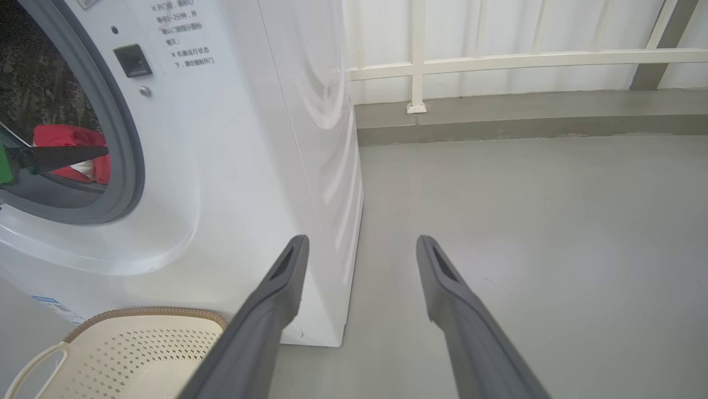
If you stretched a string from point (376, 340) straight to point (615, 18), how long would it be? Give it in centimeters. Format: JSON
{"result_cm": 130.2}
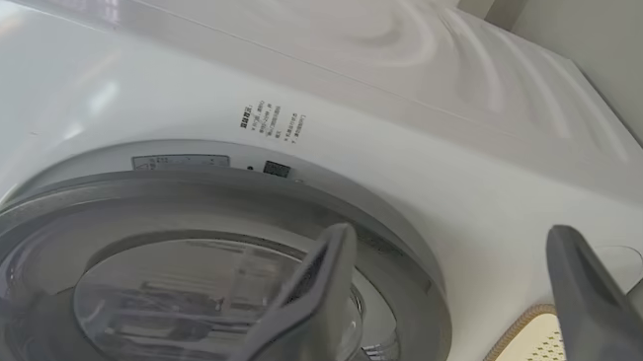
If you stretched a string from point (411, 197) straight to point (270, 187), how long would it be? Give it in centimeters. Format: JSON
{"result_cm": 13.6}
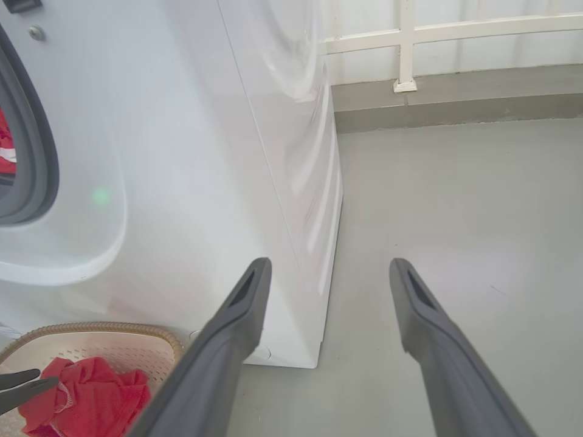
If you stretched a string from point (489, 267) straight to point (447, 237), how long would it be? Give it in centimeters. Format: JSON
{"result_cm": 10.3}
